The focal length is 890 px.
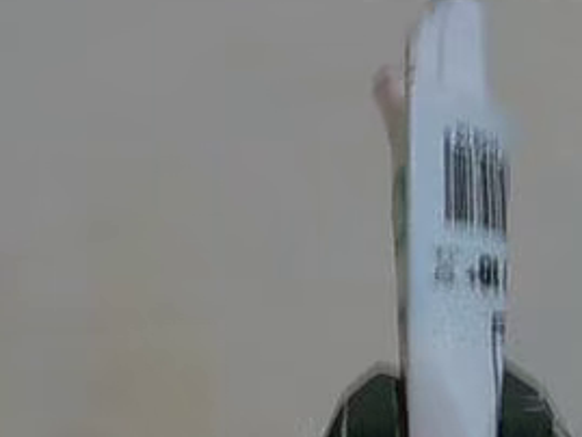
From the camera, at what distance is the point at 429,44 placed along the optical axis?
0.349 feet

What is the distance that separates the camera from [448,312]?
85 mm

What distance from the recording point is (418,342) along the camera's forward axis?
0.083 m

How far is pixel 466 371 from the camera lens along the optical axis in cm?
8.1

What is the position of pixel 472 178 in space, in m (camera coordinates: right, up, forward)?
(0.020, 0.004, 0.096)

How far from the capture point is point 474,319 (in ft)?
0.278

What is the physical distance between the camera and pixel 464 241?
0.090 m

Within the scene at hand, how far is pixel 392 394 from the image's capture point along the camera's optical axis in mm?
91

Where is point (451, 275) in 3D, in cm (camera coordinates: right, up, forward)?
(1.6, -0.6, 8.7)

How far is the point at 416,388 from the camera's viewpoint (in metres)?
0.081

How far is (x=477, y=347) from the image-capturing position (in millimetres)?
83
